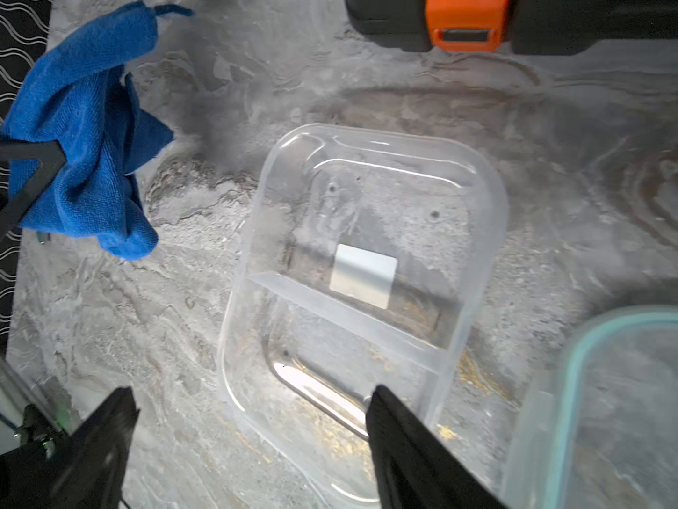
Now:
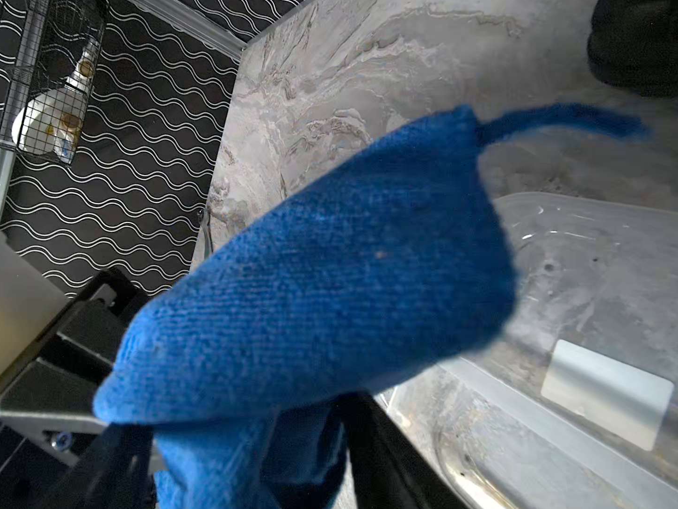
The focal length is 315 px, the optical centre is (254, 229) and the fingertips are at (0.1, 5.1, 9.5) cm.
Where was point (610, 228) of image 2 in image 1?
[365, 152]
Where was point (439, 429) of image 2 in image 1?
[266, 337]
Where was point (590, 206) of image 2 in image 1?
[352, 132]
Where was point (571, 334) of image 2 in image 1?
[345, 238]
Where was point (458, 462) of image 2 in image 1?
[280, 358]
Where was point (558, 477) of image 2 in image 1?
[339, 345]
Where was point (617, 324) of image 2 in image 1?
[370, 225]
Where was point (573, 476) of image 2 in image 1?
[347, 341]
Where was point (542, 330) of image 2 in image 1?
[329, 239]
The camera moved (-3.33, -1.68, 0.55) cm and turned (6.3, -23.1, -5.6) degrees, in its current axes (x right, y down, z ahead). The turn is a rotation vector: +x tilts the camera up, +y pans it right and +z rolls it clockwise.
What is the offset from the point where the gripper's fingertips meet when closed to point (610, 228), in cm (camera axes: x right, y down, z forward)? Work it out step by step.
In image 1: (365, 152)
Lens distortion: small
Corrected for the turn = (365, 152) rotated by (-6.3, 23.1, 5.6) degrees = (546, 193)
Shift in x = 546 - 610 = -64 px
Pixels from centre = 546 - 254 = 292 px
Depth = (focal length × move right - pixels from centre × move ahead) / shift = (315 × (-3.33) - 292 × 0.55) / (-64) = (-1048.95 - 160.6) / (-64) = -1209.55 / (-64) = 18.9 cm
Right of the camera ≈ 21.5 cm
Down from the camera ≈ 0.0 cm
Offset = (right, down, depth) - fingertips = (21.5, 0.0, 18.9) - (0.1, 5.1, 9.5) = (21.4, -5.1, 9.4) cm
Is that point where the fingertips would close? no
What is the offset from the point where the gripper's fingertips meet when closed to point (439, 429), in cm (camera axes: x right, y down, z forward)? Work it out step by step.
In image 1: (266, 337)
Lens distortion: small
Corrected for the turn = (266, 337) rotated by (-6.3, 23.1, 5.6) degrees = (392, 399)
Shift in x = 392 - 439 = -47 px
Pixels from centre = 392 - 254 = 138 px
Depth = (focal length × move right - pixels from centre × move ahead) / shift = (315 × (-3.33) - 138 × 0.55) / (-47) = (-1048.95 - 75.9) / (-47) = -1124.85 / (-47) = 23.9 cm
Right of the camera ≈ 14.1 cm
Down from the camera ≈ 14.2 cm
Offset = (right, down, depth) - fingertips = (14.1, 14.2, 23.9) - (0.1, 5.1, 9.5) = (14.0, 9.1, 14.4) cm
Is that point where the fingertips would close? no
